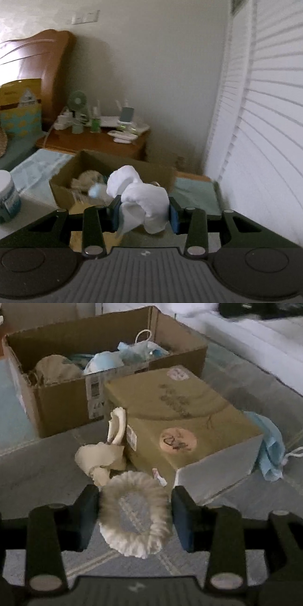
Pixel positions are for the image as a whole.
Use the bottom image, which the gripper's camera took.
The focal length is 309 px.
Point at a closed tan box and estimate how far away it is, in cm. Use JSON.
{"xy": [181, 423], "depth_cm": 25.3}
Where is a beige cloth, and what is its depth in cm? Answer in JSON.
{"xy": [53, 369], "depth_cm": 35.1}
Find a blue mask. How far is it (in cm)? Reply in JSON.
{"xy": [274, 450], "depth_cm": 27.6}
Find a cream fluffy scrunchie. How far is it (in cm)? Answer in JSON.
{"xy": [135, 524], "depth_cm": 24.6}
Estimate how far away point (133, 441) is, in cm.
27.1
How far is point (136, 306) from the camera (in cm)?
81.2
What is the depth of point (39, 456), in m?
0.303
